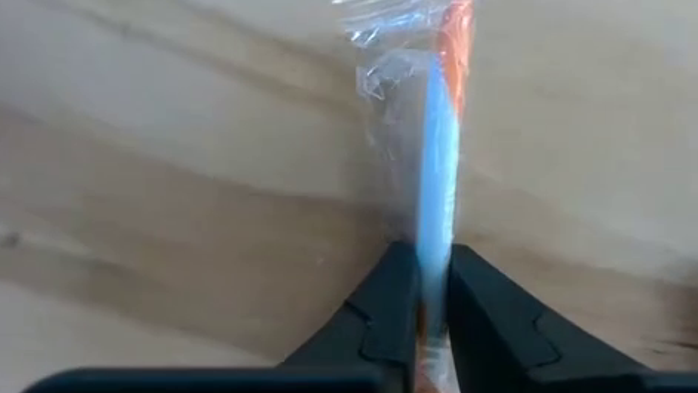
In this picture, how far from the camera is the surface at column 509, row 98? 0.106 metres.
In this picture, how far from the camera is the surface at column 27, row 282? 0.104 metres.
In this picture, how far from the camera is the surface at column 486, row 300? 0.073 metres.
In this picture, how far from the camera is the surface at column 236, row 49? 0.099 metres.
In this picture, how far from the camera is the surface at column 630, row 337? 0.120 metres.
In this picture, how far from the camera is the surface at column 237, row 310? 0.109 metres.
